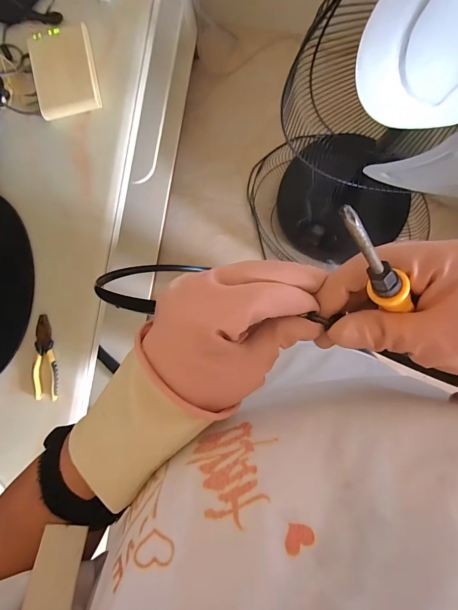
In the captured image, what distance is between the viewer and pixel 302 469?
164 millimetres

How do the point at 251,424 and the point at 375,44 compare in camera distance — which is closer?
the point at 251,424

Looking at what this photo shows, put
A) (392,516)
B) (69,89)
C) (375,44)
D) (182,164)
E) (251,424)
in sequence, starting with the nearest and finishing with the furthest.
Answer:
(392,516)
(251,424)
(375,44)
(69,89)
(182,164)

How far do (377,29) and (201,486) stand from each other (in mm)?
335

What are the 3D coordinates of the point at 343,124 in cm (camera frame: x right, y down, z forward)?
(16.6, -26.1, 47.5)

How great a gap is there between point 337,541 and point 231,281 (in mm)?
129

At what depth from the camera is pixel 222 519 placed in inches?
5.84

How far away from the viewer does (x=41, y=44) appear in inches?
27.40

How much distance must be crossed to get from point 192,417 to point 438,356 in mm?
136

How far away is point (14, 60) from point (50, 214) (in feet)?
1.148

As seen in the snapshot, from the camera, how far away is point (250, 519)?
146mm

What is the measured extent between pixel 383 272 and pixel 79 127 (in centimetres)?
79.9

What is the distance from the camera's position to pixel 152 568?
0.438 feet

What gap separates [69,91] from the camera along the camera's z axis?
70.7cm

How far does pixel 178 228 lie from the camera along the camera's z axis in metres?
1.229

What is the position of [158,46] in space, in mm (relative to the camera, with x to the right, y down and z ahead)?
(-171, -626, 792)

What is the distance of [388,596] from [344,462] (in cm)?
5.3

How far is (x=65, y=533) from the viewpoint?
20.5 cm

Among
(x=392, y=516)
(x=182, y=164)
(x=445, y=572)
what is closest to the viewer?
(x=445, y=572)

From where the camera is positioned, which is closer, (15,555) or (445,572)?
(445,572)

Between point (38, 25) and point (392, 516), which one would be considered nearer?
point (392, 516)

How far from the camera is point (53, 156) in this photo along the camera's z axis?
0.732m

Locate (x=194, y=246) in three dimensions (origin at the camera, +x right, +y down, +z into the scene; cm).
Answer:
(-13.2, -22.6, 127.1)
